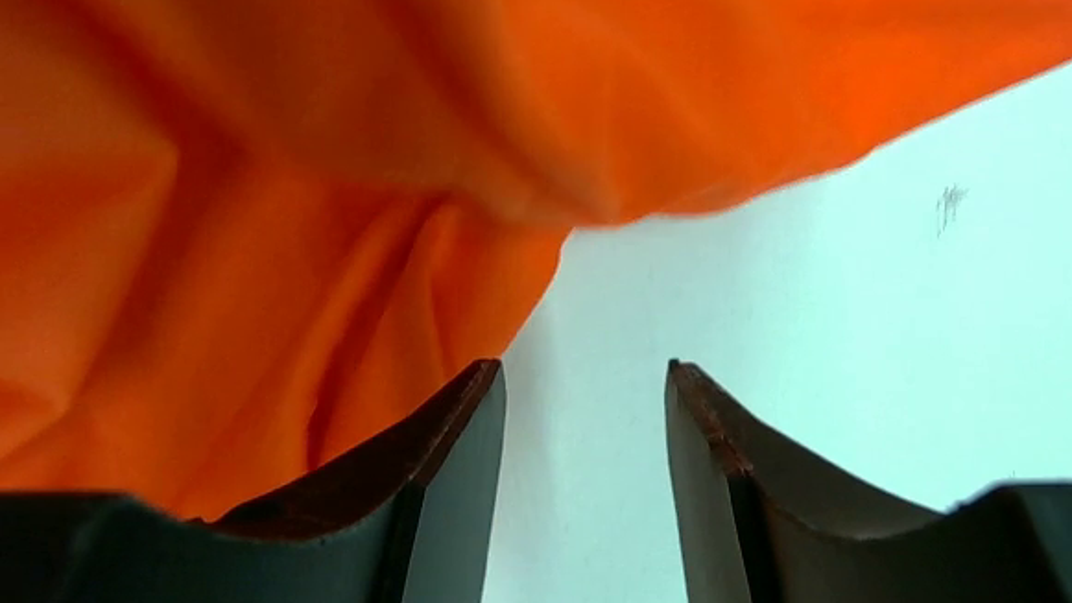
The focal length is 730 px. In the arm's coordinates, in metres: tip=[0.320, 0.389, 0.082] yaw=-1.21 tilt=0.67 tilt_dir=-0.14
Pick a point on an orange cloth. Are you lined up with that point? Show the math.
Orange cloth: at (325, 76)
Where the gripper would land if lowered straight down: (510, 286)
Error right in the picture ≈ -0.044 m
Error up in the picture ≈ 0.059 m
Picture right, in the arm's axes = (cos(yaw), sin(yaw)) = (cos(-1.21), sin(-1.21)) = (0.353, -0.936)
Picture up, in the arm's axes = (-sin(yaw), cos(yaw)) = (0.936, 0.353)
Move = error right × picture right + error up × picture up = -0.044 × (0.353, -0.936) + 0.059 × (0.936, 0.353) = (0.040, 0.062) m
New position = tip + move = (0.320, 0.389) + (0.040, 0.062) = (0.360, 0.451) m
Distance to move = √(0.040² + 0.062²) = 0.074 m
Lined up (within 0.02 m)? 0.074 ≥ 0.02, so no
